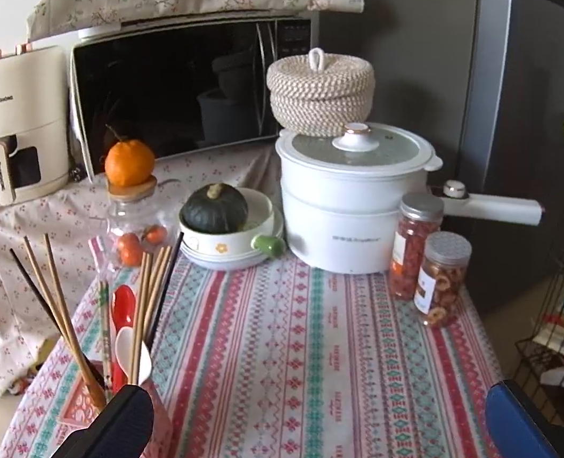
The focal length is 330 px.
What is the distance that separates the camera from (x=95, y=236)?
2.451ft

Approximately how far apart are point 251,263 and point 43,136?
1.583 ft

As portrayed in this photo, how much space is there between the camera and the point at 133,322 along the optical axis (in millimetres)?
293

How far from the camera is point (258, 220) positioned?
614 mm

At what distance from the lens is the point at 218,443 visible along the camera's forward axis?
1.167 ft

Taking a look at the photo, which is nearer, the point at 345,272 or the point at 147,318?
the point at 147,318

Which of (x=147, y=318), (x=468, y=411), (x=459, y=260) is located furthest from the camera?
(x=459, y=260)

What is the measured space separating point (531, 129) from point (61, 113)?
939 mm

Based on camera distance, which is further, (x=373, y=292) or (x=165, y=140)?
(x=165, y=140)

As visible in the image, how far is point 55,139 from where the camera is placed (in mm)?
669

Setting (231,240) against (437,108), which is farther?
(437,108)

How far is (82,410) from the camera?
0.301 metres

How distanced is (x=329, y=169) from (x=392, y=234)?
0.436 ft

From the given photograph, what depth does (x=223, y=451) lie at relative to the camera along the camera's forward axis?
34.7 cm

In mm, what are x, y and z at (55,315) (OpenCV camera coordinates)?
(-200, 69, 295)

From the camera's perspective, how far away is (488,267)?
31.03 inches

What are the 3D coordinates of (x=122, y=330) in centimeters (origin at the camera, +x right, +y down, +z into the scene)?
(-13.2, 8.0, 29.4)

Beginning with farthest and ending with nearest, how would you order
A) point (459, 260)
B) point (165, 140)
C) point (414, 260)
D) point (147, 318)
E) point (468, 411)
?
point (165, 140) > point (414, 260) > point (459, 260) > point (468, 411) > point (147, 318)

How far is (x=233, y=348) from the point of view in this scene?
47.3cm

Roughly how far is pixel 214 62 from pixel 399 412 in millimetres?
642

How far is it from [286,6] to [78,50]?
0.377m

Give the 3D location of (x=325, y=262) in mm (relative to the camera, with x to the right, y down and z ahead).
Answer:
(64, 50, 582)

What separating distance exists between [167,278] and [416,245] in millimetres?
318
